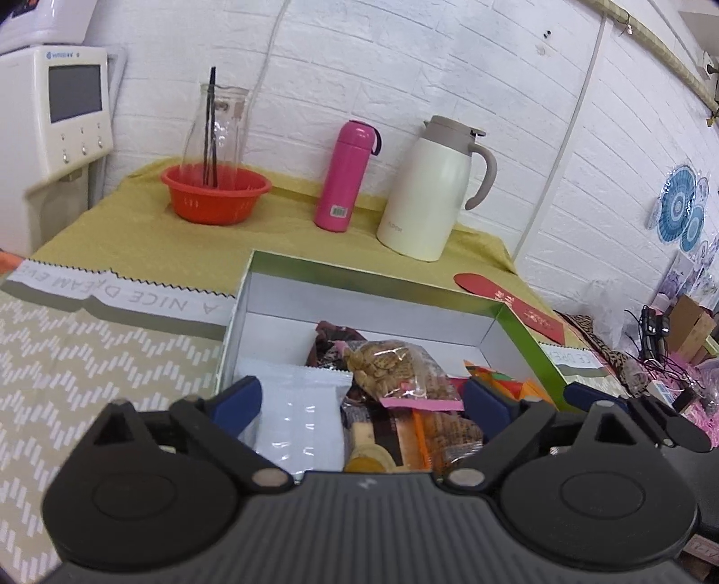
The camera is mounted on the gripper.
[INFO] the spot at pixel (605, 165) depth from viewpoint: 68 centimeters
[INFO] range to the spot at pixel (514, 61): 52 centimeters
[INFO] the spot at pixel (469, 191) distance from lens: 68 centimeters
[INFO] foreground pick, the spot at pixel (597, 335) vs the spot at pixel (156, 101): the spot at pixel (156, 101)
